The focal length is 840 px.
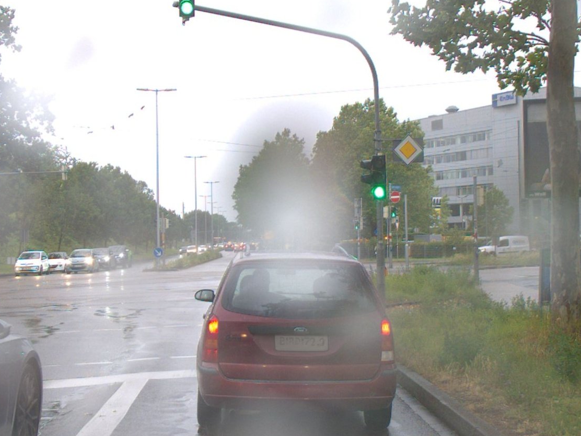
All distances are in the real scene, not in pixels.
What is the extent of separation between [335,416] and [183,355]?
1.50 metres

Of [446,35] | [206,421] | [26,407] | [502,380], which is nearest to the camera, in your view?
[26,407]

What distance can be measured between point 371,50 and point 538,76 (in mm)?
9815

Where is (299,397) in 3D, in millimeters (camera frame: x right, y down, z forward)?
(64, 1282, 6304)

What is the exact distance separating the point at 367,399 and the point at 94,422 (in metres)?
2.41

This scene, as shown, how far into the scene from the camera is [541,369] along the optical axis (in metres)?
8.66

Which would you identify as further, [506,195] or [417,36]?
[417,36]

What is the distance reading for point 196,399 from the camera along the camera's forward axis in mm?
6263

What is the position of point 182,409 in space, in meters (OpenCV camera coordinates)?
(-0.82, 1.38, 6.37)

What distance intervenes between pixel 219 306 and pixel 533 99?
2832 millimetres

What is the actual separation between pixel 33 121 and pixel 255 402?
206ft

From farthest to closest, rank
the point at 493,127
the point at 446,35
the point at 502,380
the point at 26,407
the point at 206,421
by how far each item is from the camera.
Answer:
the point at 446,35
the point at 502,380
the point at 493,127
the point at 206,421
the point at 26,407

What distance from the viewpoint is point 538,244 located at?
6.60 metres

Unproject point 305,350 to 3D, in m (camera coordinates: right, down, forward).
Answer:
(0.12, 0.96, 6.43)

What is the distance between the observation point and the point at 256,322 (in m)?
6.40

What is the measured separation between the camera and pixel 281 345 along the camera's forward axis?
635 cm

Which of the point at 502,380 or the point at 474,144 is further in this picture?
the point at 502,380

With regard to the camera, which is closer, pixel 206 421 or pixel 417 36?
pixel 206 421

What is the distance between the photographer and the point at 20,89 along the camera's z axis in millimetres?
62661

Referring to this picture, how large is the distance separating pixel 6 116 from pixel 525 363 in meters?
59.5

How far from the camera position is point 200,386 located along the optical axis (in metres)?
6.46

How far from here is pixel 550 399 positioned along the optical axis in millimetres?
7279

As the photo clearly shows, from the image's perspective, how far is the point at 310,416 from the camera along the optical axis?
6.34 meters
